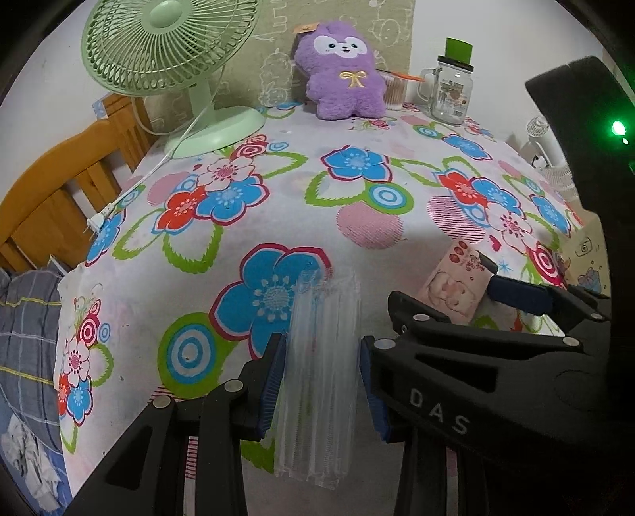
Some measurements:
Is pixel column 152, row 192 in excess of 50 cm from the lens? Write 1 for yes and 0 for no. 0
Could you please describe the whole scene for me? A table covered with a colourful floral cloth holds a pale green fan, a purple plush toy, a clear jar with a green lid and a clear plastic packet. Black gripper jaws reach in from the bottom of the view, with the packet between them. A wooden headboard and some bedding can be seen on the left.
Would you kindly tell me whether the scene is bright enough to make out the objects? Yes, the scene is lit well enough to see the objects clearly.
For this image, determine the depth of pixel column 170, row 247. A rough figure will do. 18 cm
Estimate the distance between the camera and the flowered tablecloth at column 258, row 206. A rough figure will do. 20 cm
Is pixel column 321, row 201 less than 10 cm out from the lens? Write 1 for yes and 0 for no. 0
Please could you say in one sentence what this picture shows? It shows a black gripper in front of a cloth-covered table with a fan, a plush toy, a jar and a clear plastic packet on it.
